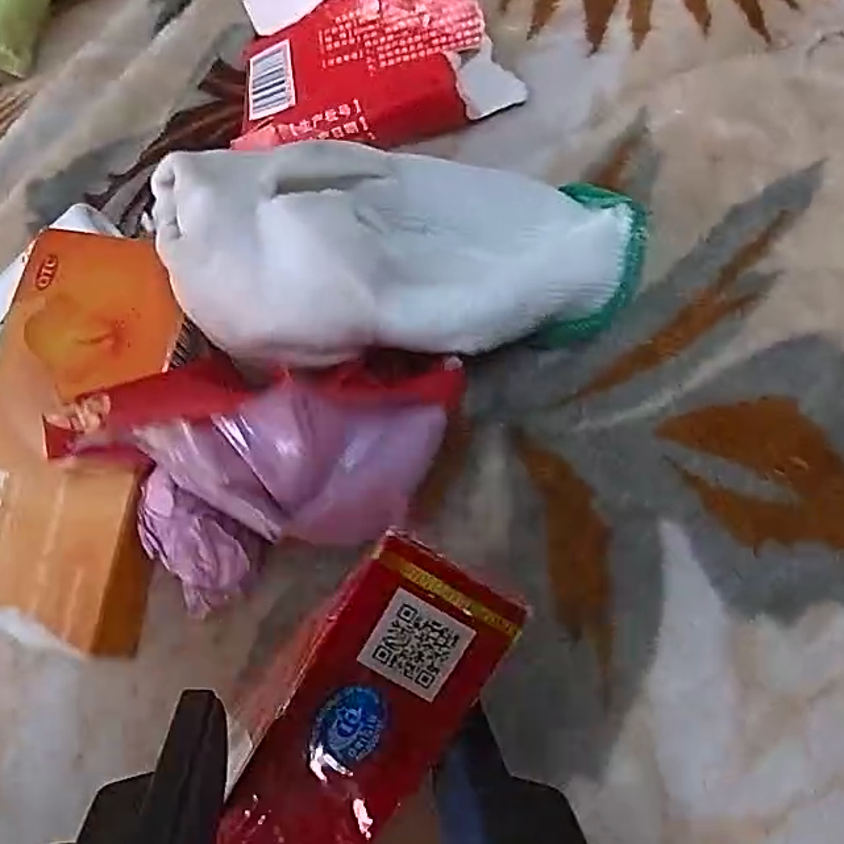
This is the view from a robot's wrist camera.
(1) Let's figure out how wide the QR code located at (416,645) is. Give it in centimeters.
Solution: roughly 1.3 cm
(2) Who is nearer to the camera, the torn red carton located at (365,54) or the purple crumpled bag located at (299,462)?
Solution: the purple crumpled bag
(3) Nearer to camera: the orange box located at (49,475), or the white cloth located at (378,265)?
Solution: the white cloth
